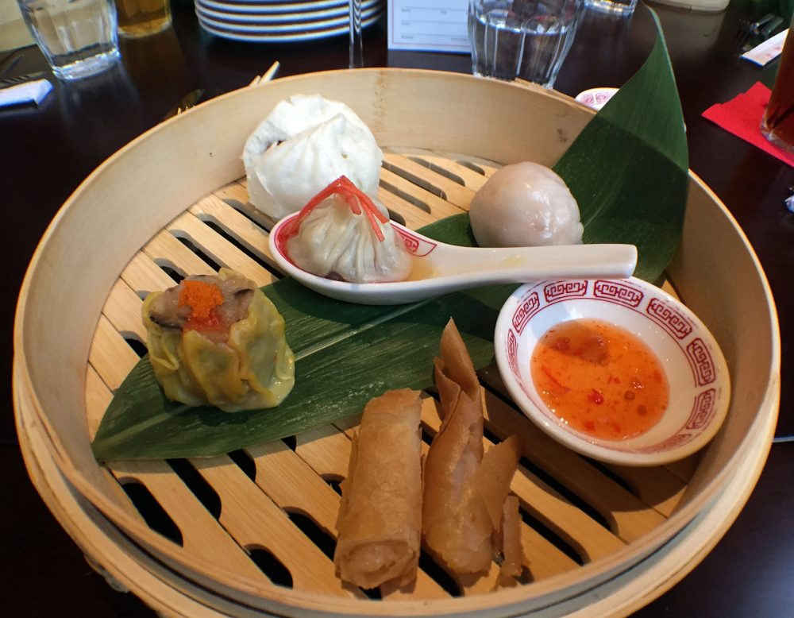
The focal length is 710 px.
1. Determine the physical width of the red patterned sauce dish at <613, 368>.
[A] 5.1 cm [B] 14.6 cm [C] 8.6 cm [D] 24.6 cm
[C]
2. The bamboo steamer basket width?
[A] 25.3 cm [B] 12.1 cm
[A]
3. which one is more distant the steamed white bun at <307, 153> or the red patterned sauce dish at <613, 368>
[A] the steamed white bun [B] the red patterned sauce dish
[A]
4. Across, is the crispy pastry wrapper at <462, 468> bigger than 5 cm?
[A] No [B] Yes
[A]
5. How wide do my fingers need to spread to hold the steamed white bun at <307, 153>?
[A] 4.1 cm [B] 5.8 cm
[B]
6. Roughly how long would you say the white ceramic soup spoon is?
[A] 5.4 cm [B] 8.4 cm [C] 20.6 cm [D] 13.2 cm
[D]
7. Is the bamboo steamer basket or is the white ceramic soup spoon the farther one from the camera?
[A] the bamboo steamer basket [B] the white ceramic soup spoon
[B]
